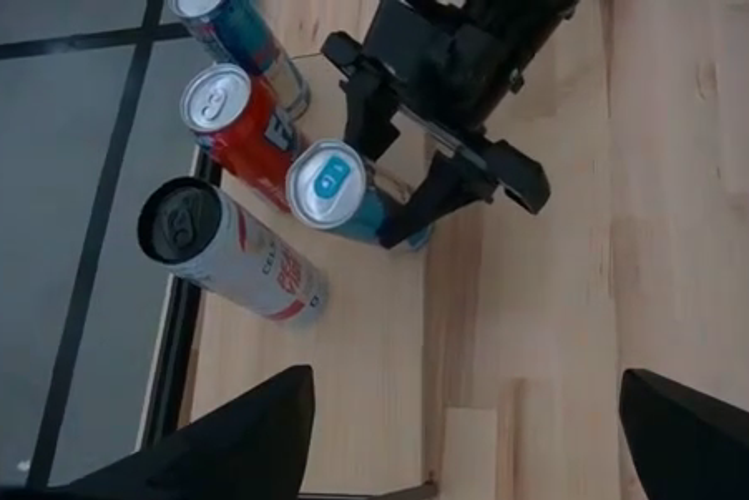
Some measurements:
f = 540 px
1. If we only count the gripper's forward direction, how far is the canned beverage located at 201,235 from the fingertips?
20.3 centimeters
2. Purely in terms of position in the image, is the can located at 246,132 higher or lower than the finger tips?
higher
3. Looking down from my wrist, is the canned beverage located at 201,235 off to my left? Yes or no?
yes
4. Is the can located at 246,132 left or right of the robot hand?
left
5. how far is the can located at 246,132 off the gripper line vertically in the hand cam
4.1 centimeters up
